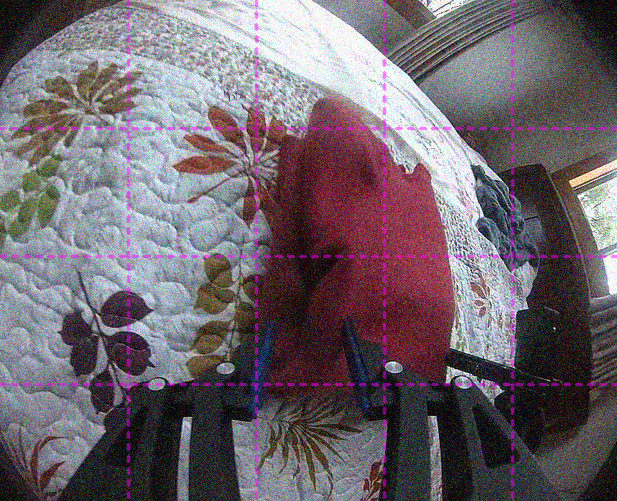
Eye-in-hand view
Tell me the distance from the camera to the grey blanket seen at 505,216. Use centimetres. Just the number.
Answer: 79.6
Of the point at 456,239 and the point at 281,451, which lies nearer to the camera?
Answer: point at 281,451
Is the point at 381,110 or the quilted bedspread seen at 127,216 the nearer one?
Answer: quilted bedspread seen at 127,216
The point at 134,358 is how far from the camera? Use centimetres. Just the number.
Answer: 9.2
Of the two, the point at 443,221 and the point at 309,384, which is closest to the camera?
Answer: point at 309,384
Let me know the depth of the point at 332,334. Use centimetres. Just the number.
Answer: 13.3
